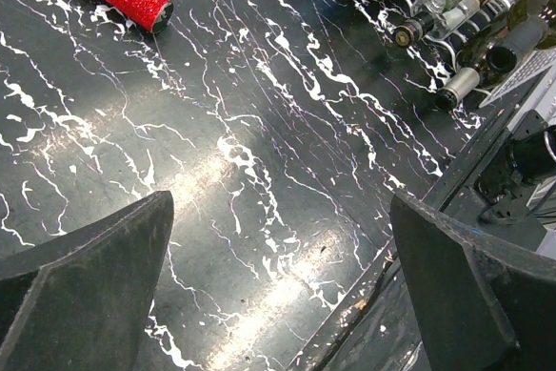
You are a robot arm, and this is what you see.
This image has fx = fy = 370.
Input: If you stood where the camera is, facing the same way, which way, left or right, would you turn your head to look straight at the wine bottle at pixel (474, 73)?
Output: right
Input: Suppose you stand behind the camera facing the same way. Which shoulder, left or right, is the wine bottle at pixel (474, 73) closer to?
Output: right
